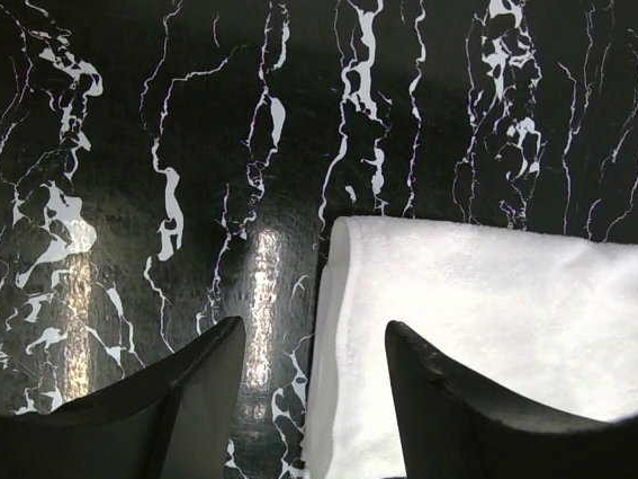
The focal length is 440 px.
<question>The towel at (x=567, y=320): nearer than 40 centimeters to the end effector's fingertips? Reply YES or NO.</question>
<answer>YES</answer>
